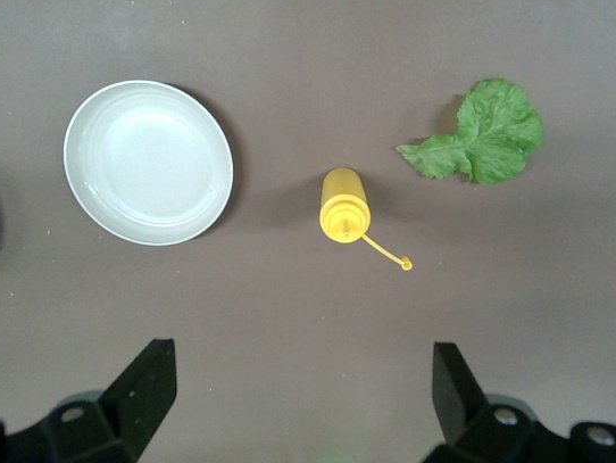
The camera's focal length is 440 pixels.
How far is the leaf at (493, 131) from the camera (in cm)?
50.9
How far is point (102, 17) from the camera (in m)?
0.495
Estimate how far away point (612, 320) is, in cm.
59.7
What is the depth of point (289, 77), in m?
0.513
